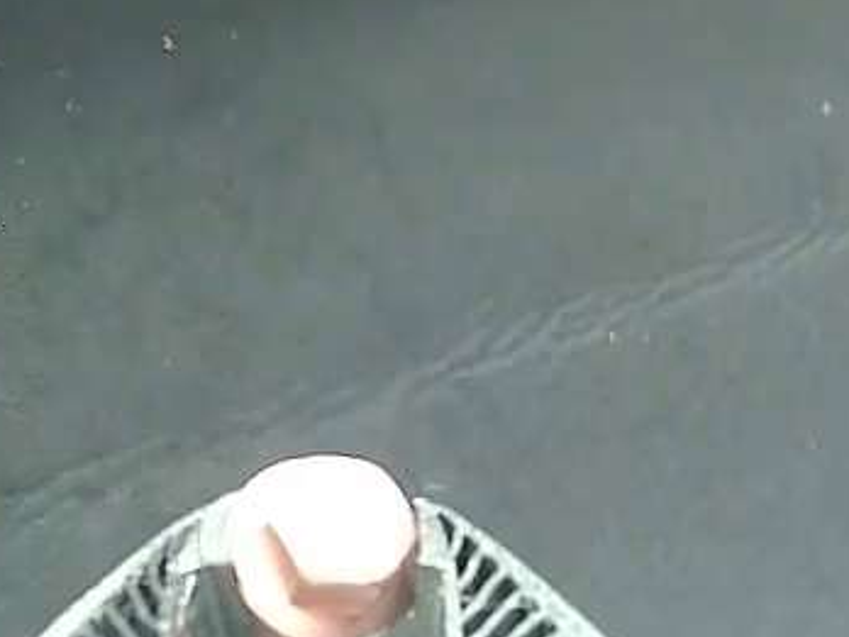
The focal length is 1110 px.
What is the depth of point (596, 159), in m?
0.386
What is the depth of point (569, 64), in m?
0.393
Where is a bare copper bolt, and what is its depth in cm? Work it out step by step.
Pixel: (323, 525)
Endpoints: (241, 585), (411, 598)
Apparent span = sqrt((411 - 241)**2 + (598 - 585)**2) = 170 px
Real span ~ 1.8 cm
Distance = focal length * real span / apparent span = 1110 * 1.8 / 170 = 11.8 cm
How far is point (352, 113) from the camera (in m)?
0.353
